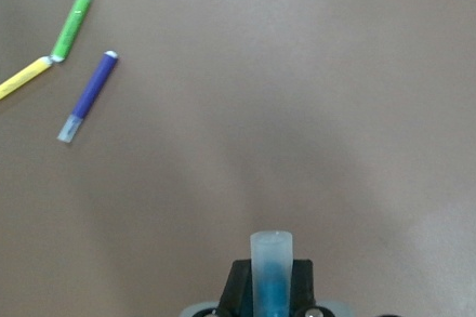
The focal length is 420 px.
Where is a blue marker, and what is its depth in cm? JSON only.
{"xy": [108, 61], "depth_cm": 55.1}
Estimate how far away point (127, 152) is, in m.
0.520
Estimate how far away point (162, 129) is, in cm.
51.6
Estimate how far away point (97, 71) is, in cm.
54.9
